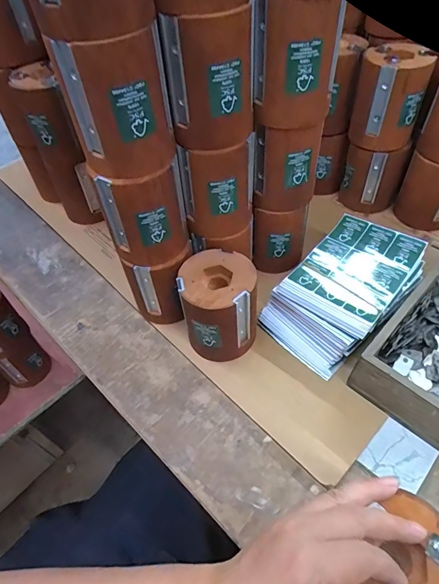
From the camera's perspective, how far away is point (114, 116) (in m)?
0.277

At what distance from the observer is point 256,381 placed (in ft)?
1.352

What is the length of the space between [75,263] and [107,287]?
2.90 inches

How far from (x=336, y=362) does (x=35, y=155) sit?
0.515m

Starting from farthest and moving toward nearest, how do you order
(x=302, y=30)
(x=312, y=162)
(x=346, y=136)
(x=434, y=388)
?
(x=346, y=136) > (x=312, y=162) > (x=434, y=388) > (x=302, y=30)

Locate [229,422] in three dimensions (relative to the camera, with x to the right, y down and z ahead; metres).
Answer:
(0.011, 0.135, 0.390)

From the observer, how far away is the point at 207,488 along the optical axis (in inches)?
13.88

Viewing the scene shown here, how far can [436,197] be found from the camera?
50.0 centimetres

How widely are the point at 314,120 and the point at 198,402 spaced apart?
12.08 inches

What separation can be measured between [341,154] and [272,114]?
0.243 m

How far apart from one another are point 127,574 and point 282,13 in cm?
41.7

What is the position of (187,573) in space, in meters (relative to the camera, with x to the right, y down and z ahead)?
(-0.021, 0.181, 0.242)

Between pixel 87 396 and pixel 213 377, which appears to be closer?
pixel 213 377

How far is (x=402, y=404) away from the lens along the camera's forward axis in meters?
0.343

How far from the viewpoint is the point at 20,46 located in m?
0.510

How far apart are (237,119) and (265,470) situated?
322 millimetres

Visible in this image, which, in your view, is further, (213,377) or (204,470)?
(213,377)

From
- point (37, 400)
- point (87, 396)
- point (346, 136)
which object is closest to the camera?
point (346, 136)

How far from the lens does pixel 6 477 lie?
0.843 metres

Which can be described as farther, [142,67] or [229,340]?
[229,340]

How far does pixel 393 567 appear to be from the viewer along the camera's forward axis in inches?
8.66

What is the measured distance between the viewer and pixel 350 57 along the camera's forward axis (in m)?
0.459

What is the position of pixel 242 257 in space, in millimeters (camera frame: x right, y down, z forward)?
(24, -35, 386)
